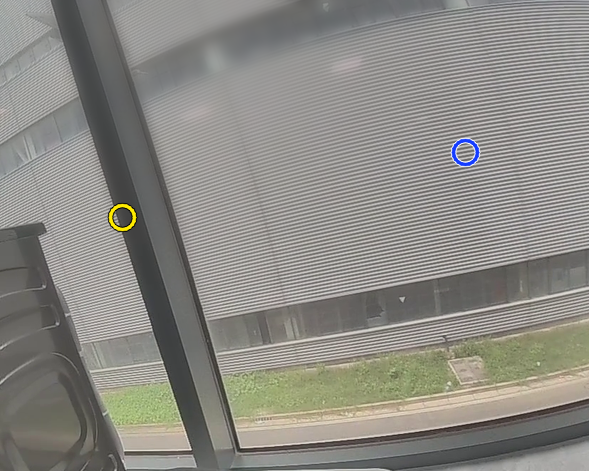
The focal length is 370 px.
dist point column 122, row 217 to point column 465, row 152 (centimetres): 78.2
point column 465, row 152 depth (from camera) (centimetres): 86.7
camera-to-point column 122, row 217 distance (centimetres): 76.6
